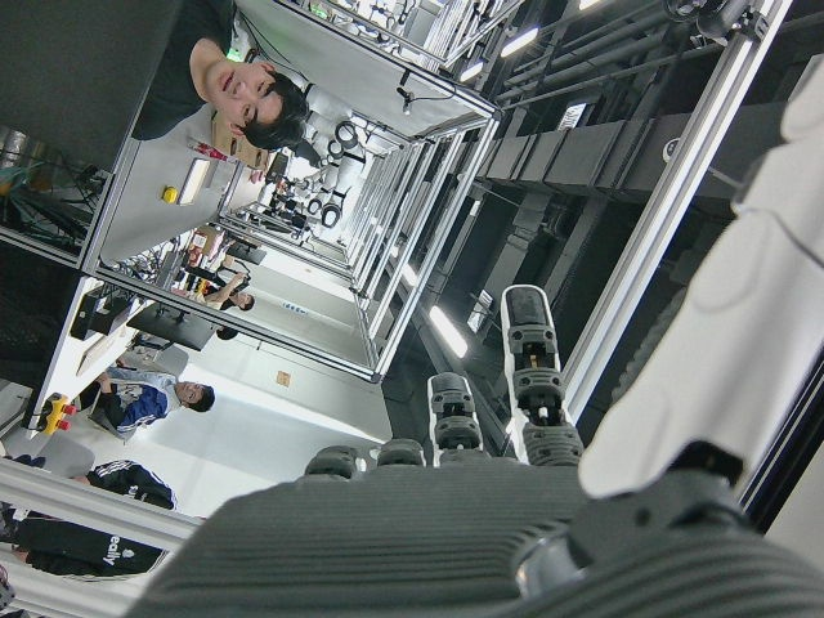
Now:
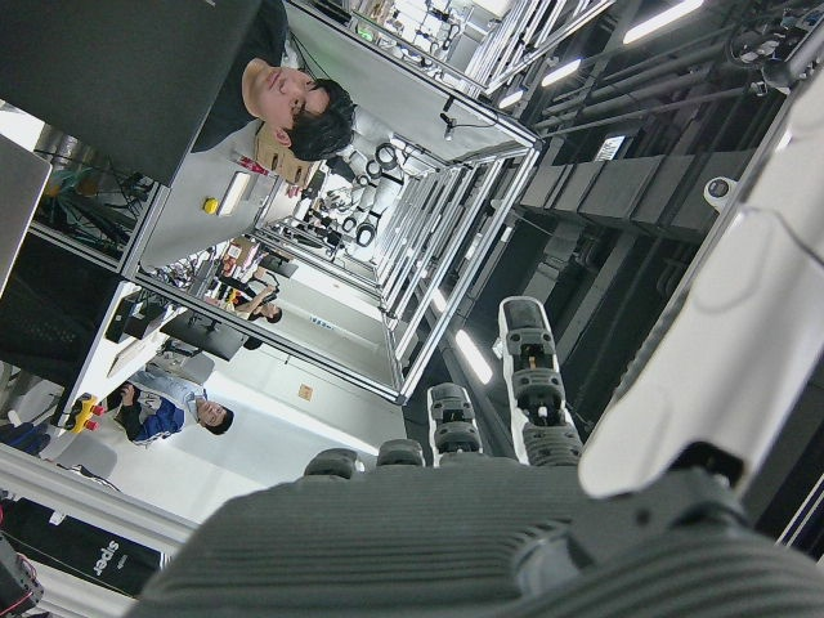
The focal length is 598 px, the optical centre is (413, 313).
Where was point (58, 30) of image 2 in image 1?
out of view
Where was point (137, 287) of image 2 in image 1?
[99, 282]
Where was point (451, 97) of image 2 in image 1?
[407, 70]
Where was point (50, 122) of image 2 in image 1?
out of view
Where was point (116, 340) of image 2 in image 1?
[82, 337]
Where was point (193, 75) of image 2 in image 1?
[128, 55]
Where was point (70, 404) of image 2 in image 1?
[39, 405]
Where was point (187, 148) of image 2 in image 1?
[128, 131]
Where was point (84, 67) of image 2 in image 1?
[13, 52]
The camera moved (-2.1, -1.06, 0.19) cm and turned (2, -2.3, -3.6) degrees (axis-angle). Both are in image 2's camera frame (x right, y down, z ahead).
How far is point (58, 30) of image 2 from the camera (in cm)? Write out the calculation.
In image 1: out of view, so can't triangulate
Estimated depth ~ 69.9 cm
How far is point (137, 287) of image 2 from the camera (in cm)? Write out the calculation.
In image 1: (99, 282)
Lens distortion: small
Corrected for the turn = (99, 282) rotated by (-2, 2.3, 3.6) degrees = (131, 285)
Shift in x = 131 - 137 = -6 px, too small to triangulate
Estimated depth ~ 241.6 cm
